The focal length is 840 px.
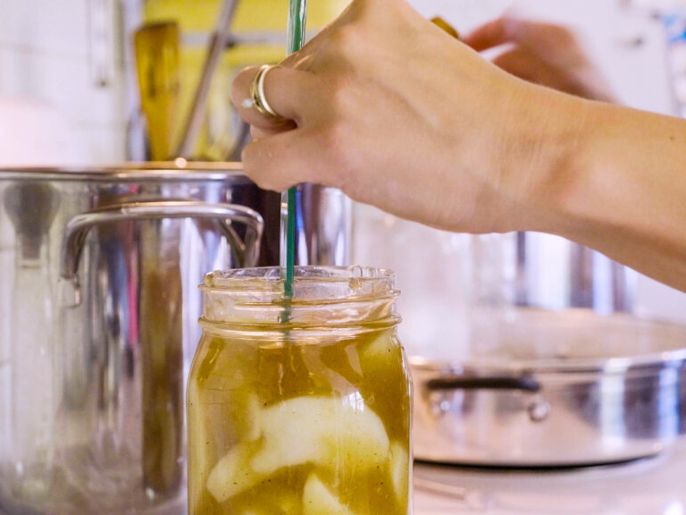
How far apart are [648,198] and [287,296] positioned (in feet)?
0.55

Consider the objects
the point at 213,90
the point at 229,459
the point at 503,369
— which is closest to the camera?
the point at 229,459

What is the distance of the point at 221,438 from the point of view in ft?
0.99

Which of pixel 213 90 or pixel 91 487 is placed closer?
pixel 91 487

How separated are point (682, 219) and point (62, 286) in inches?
10.9

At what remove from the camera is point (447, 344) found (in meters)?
0.84

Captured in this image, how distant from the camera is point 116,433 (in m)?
0.39

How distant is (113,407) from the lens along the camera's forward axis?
1.27 ft

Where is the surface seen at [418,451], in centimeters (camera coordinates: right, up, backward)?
(5, -14, -61)

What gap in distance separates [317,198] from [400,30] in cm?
13

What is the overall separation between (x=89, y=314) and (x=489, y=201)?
19 centimetres

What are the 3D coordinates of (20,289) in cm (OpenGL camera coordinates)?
(-15, -1, -38)

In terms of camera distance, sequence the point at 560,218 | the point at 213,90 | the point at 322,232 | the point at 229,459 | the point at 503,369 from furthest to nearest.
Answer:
1. the point at 213,90
2. the point at 503,369
3. the point at 322,232
4. the point at 560,218
5. the point at 229,459

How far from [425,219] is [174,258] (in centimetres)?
12

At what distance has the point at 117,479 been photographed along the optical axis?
0.39 meters

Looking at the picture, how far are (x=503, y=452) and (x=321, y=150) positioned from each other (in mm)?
338

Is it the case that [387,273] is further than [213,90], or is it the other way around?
[213,90]

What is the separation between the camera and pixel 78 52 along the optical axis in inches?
48.2

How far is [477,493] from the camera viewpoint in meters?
0.57

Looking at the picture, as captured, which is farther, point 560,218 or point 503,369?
point 503,369

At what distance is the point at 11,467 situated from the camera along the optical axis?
0.39 metres

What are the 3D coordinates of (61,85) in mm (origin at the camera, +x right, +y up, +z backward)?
(-391, 239, -1148)

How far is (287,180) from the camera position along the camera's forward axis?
335 millimetres
